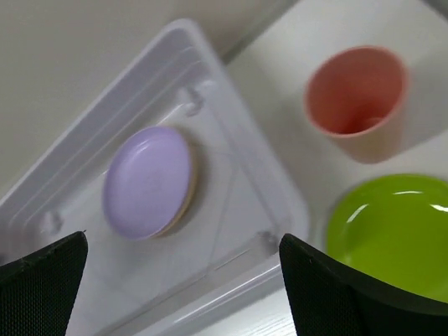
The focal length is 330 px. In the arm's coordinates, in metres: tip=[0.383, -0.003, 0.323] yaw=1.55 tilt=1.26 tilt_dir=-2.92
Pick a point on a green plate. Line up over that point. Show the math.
Green plate: at (397, 235)
Going straight down, the gripper lands at: (346, 280)
Gap right in the picture ≈ 0.059 m
Gap up in the picture ≈ 0.044 m
Picture right, in the arm's axes = (cos(yaw), sin(yaw)) = (cos(1.55), sin(1.55)) = (0.021, 1.000)
Picture up, in the arm's axes = (-sin(yaw), cos(yaw)) = (-1.000, 0.021)
Move = gap right * picture right + gap up * picture up = 0.059 * (0.021, 1.000) + 0.044 * (-1.000, 0.021) = (-0.043, 0.060) m
Target = tip + move = (0.383, -0.003) + (-0.043, 0.060) = (0.340, 0.057) m
Length of the move = sqrt((-0.043)^2 + 0.060^2) = 0.074 m
Lined up before moving (within 0.02 m)? 0.074 >= 0.02, so no
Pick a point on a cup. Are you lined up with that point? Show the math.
Cup: at (357, 100)
Going straight down, the gripper lands at: (346, 280)
Gap right in the picture ≈ 0.050 m
Gap up in the picture ≈ 0.183 m
Picture right, in the arm's axes = (cos(yaw), sin(yaw)) = (cos(1.55), sin(1.55)) = (0.021, 1.000)
Picture up, in the arm's axes = (-sin(yaw), cos(yaw)) = (-1.000, 0.021)
Move = gap right * picture right + gap up * picture up = 0.050 * (0.021, 1.000) + 0.183 * (-1.000, 0.021) = (-0.182, 0.054) m
Target = tip + move = (0.383, -0.003) + (-0.182, 0.054) = (0.201, 0.051) m
Length of the move = sqrt((-0.182)^2 + 0.054^2) = 0.190 m
Lined up (within 0.02 m)? 0.190 >= 0.02, so no
